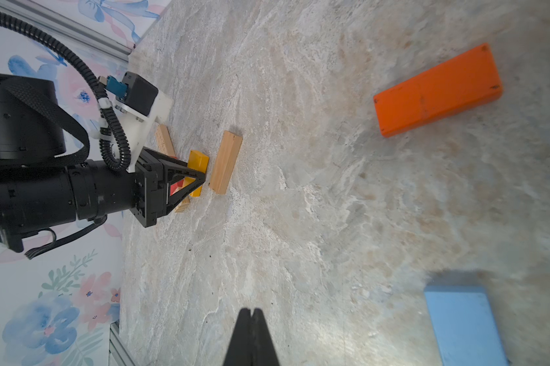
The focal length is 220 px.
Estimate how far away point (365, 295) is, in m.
0.181
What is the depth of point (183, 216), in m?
0.376
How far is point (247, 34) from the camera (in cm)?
28.4
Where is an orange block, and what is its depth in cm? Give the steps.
Location: (436, 89)
Edges: (428, 69), (445, 117)
Span in pixels = √((445 − 428)² + (117 − 69)²) = 51 px
Real span ≈ 3.2 cm
Distance = focal length × real span ÷ span in pixels = 220 × 3.2 ÷ 51 = 13.8 cm
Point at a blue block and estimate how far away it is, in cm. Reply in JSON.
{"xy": [467, 339], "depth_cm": 13.0}
